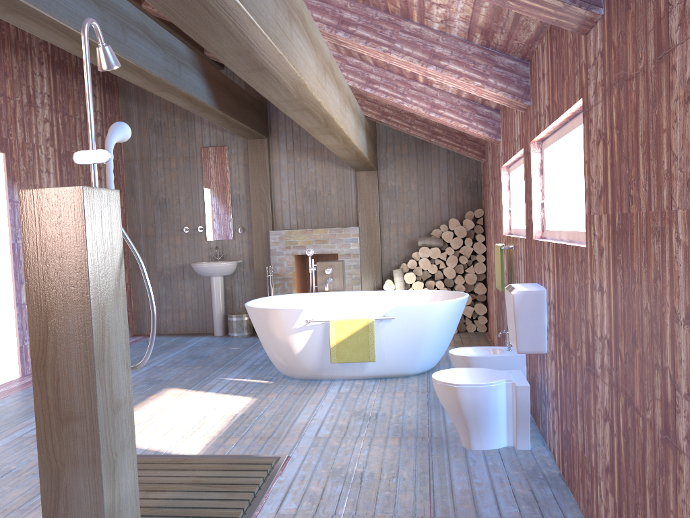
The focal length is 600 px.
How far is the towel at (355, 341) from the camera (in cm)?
481.8
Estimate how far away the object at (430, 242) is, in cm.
703.2
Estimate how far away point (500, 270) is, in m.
4.734
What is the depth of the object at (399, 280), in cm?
703.6
